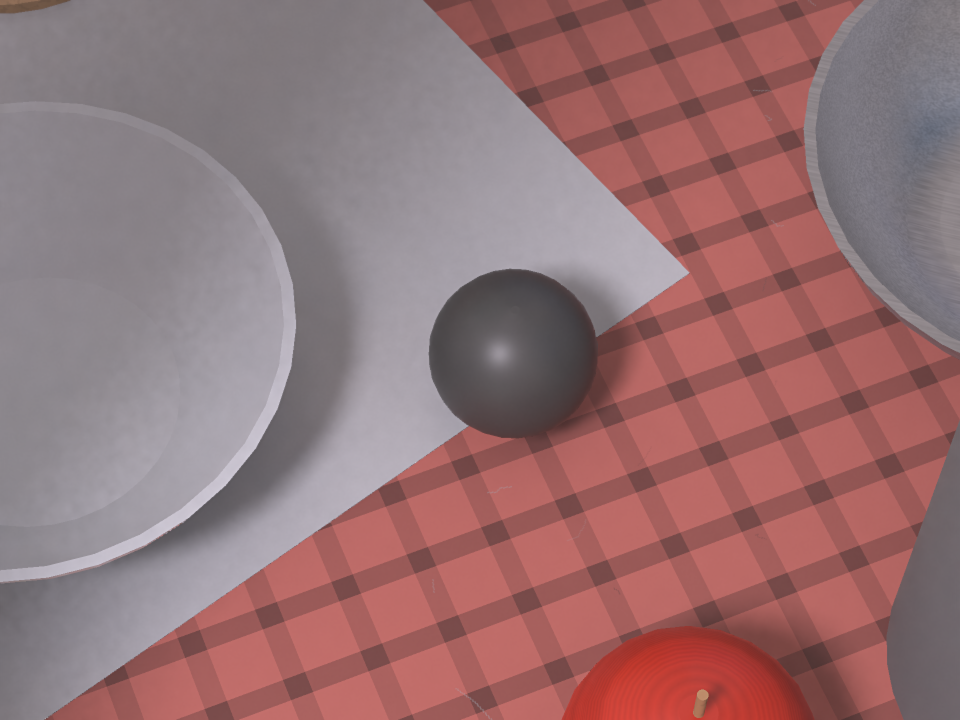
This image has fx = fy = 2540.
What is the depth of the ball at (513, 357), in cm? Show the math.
True size: about 4.2 cm
Edges: (513, 269), (513, 437)
Apparent size = 437 - 269 = 168 px
Depth = focal length * true size / apparent size = 2540 * 4.2 / 168 = 63.5 cm
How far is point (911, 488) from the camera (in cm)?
64.7
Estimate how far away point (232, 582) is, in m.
0.632
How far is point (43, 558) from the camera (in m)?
0.614
